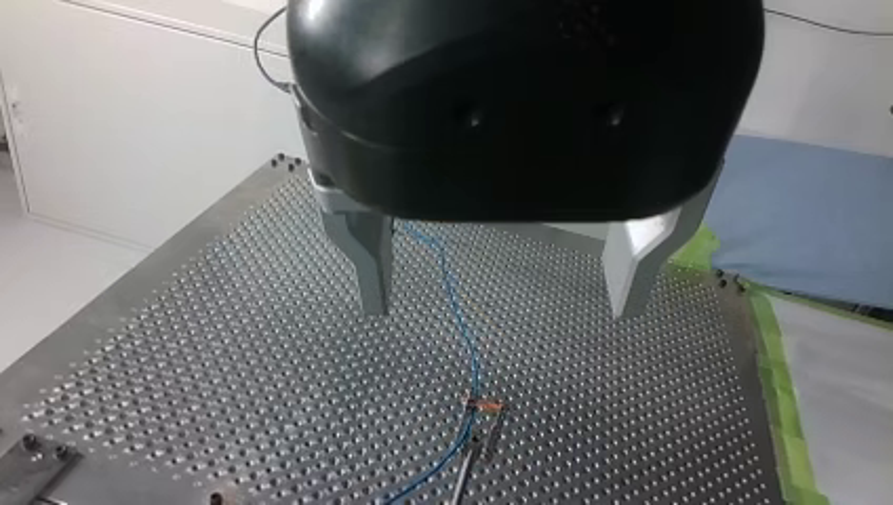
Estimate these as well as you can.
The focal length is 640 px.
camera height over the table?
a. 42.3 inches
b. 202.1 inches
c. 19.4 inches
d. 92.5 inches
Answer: c.
